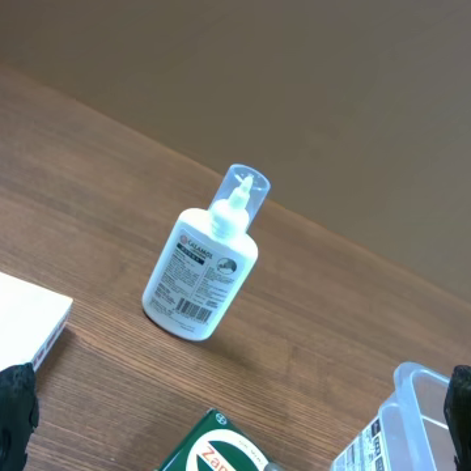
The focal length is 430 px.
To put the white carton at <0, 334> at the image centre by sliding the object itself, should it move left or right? right
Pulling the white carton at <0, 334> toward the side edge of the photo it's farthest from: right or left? right
